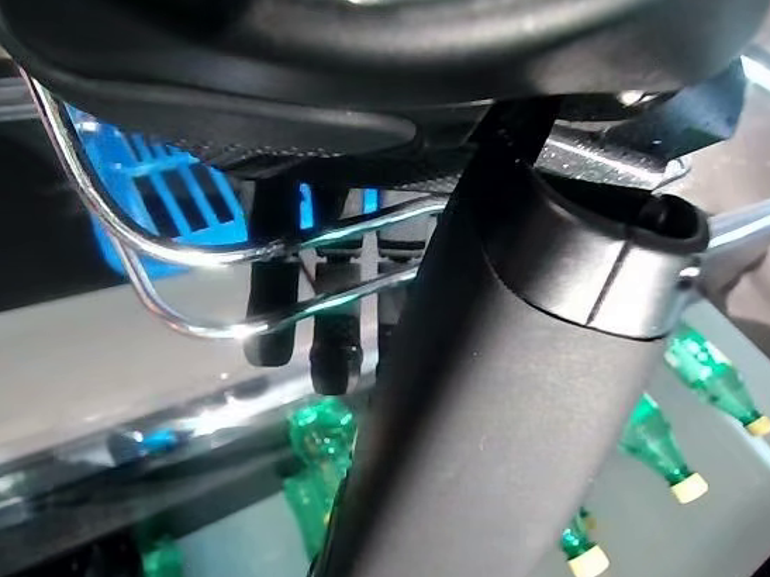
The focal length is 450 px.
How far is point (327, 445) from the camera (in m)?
0.407
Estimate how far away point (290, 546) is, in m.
0.553
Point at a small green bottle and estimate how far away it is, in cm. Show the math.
Position in the image: (698, 363)
Edge pixels: (704, 399), (734, 369)
Span in the image = sqrt((734 - 704)^2 + (399 - 369)^2) = 42 px
Physical span ≈ 5.1 cm
Depth = focal length * physical span / span in the image = 450 * 5.1 / 42 = 54.6 cm
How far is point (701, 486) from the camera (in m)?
0.443
